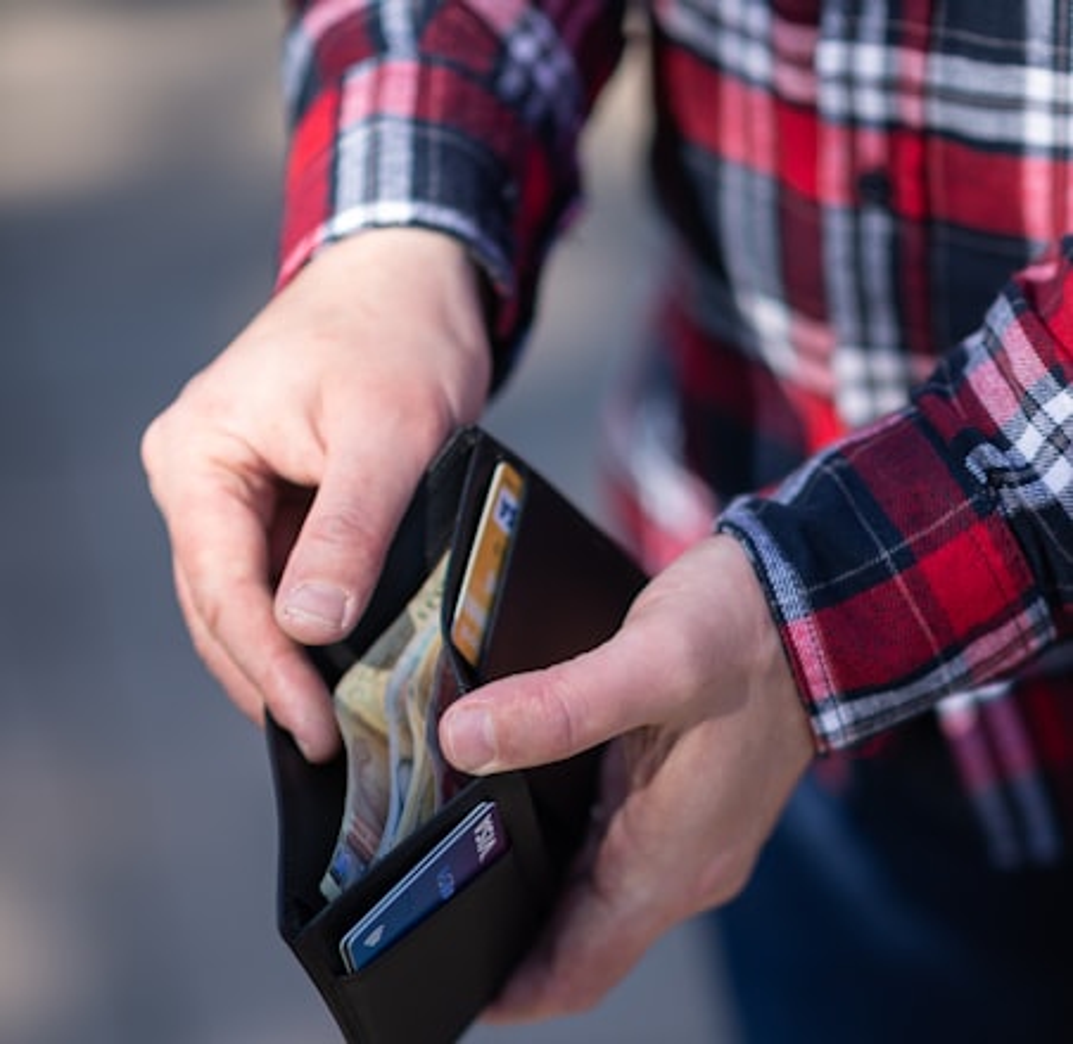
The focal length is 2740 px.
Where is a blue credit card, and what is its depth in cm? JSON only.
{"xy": [428, 886], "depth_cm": 74.1}
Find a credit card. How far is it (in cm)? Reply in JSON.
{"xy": [487, 561], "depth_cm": 78.8}
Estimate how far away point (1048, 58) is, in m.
0.816
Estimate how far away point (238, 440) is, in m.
0.813
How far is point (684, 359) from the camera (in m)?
1.034
